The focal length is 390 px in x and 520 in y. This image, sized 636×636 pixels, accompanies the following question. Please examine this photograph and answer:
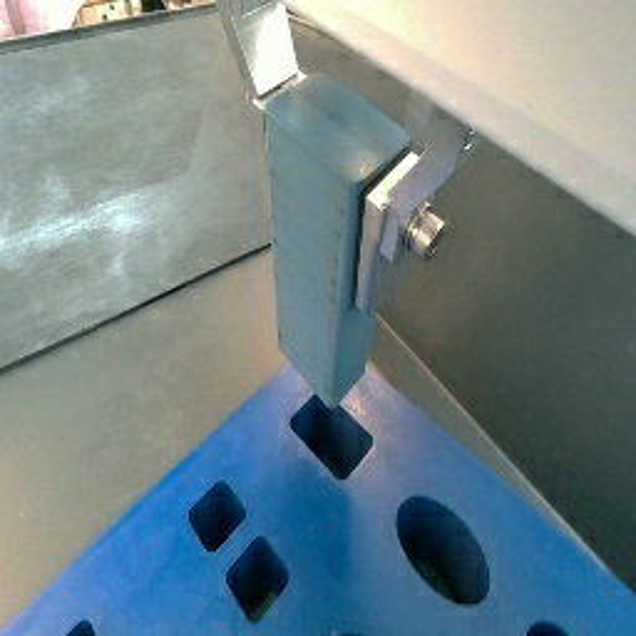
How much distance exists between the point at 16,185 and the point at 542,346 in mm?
428

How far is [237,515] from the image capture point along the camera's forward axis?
20.8cm

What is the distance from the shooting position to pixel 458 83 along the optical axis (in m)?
0.07

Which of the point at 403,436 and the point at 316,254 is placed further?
the point at 403,436

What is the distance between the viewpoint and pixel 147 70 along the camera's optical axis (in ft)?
1.28

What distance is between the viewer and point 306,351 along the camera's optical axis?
16.7 centimetres

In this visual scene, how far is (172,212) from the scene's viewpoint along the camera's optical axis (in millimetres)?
385

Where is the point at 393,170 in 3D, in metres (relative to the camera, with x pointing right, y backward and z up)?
(0.023, -0.107, 0.031)

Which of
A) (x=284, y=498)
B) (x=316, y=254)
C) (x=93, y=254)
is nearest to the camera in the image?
(x=316, y=254)

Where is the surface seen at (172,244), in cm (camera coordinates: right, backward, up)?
(-13.6, -38.2, 5.4)

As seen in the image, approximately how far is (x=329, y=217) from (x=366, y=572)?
4.95 inches

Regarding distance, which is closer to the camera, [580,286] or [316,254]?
[316,254]

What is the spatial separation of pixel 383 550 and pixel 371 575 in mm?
11

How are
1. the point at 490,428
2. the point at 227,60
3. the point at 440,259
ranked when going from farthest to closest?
the point at 227,60
the point at 440,259
the point at 490,428

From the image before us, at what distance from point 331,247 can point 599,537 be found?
220 millimetres

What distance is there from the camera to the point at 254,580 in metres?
0.20

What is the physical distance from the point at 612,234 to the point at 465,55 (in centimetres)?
18.5

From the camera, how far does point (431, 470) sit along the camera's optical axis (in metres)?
0.20

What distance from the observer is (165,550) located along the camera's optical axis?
18.3 centimetres

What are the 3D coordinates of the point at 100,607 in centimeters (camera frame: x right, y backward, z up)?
(-9.3, -16.9, -9.6)

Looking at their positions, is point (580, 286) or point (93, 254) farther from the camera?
point (93, 254)

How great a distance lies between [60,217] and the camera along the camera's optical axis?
349mm

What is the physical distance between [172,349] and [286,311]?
0.670ft
